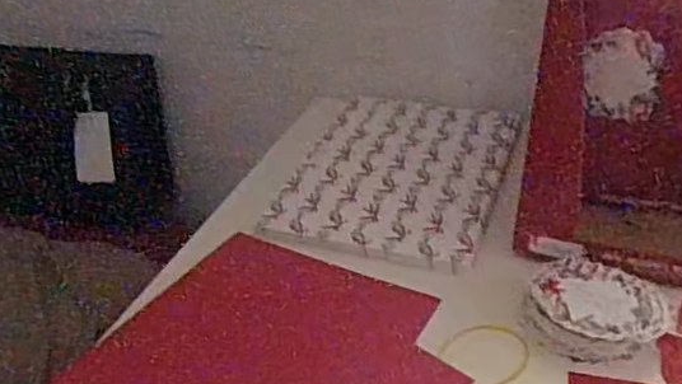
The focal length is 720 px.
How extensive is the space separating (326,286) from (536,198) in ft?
0.57

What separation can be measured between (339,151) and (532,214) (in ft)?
0.64

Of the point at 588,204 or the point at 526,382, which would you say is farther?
the point at 588,204

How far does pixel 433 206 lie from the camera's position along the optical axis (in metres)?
0.60

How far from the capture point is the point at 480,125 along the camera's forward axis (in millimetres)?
720

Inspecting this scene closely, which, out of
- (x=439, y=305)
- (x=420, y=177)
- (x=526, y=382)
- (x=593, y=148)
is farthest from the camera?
(x=420, y=177)

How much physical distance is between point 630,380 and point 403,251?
178 mm

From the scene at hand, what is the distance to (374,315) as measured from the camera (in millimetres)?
507

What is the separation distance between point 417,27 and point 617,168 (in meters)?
0.31

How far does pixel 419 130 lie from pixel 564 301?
29.0 centimetres

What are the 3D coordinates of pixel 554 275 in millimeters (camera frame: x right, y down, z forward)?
(142, 55, 487)

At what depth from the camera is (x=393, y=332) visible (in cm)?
49.5

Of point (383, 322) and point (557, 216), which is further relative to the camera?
point (557, 216)

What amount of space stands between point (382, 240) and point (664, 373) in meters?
0.21

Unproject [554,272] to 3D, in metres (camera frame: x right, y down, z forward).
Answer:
(0.143, 0.054, 0.489)

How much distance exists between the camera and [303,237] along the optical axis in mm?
562

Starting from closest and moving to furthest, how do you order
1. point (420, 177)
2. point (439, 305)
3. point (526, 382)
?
point (526, 382), point (439, 305), point (420, 177)

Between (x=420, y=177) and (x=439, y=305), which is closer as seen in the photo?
(x=439, y=305)

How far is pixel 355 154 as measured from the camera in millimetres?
668

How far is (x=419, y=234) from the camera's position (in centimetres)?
56.2

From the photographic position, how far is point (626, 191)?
55.6 centimetres

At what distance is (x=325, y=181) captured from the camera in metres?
0.63

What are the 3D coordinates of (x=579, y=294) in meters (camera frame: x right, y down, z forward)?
(0.152, 0.065, 0.467)
